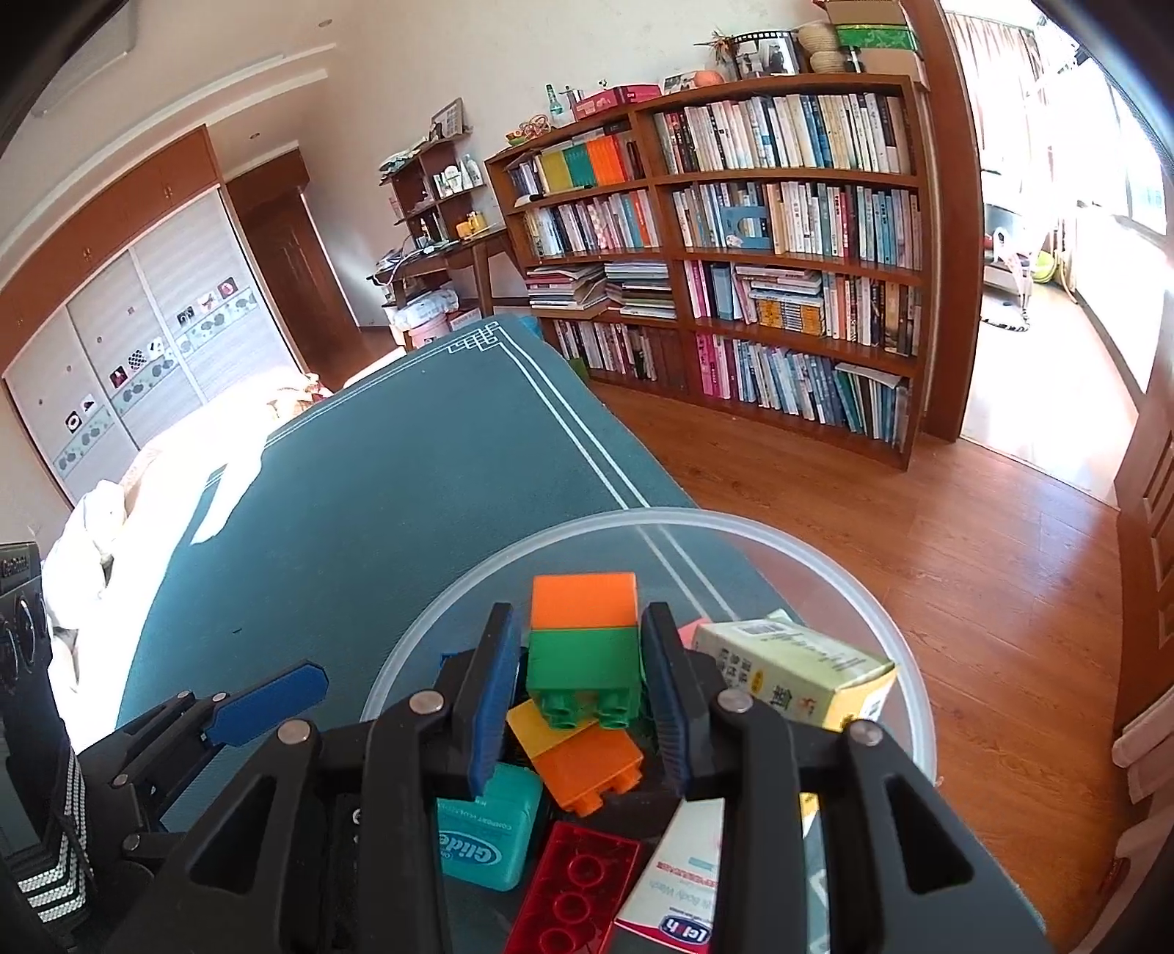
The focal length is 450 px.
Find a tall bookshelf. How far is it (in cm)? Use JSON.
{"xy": [637, 117], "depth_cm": 93.3}
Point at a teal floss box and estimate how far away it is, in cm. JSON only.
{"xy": [486, 833], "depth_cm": 12.1}
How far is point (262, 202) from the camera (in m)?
2.947
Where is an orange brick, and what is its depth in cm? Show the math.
Location: (585, 601)
Edges: (532, 603), (636, 599)
Size in pixels = sqrt((636 - 532)**2 + (603 - 599)**2) = 104 px
Physical size ~ 3.0 cm
Distance = focal length * physical size / size in pixels = 450 * 3.0 / 104 = 13.0 cm
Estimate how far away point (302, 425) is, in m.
0.510
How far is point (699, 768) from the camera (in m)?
0.066
